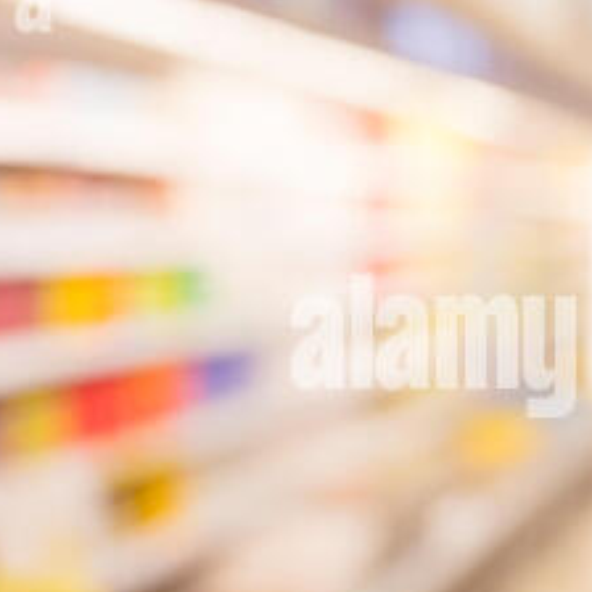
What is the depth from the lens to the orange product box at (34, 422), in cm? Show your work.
Edge pixels: (3, 422), (76, 422)
Actual size across the view ~ 19.3 cm
Size in pixels = 76 - 3 = 73 px
Focal length ~ 1270 px
Depth = focal length * actual size / size in pixels = 1270 * 19.3 / 73 = 335.8 cm
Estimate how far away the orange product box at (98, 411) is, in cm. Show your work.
Edge pixels: (98, 380), (98, 436)
Actual size across the view ~ 15.7 cm
Size in pixels = 436 - 380 = 56 px
Depth = focal length * actual size / size in pixels = 1270 * 15.7 / 56 = 356.1 cm
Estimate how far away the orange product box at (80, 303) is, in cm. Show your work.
Edge pixels: (41, 302), (118, 296)
Actual size across the view ~ 21.4 cm
Size in pixels = sqrt((118 - 41)**2 + (302 - 296)**2) = 77 px
Depth = focal length * actual size / size in pixels = 1270 * 21.4 / 77 = 353.0 cm
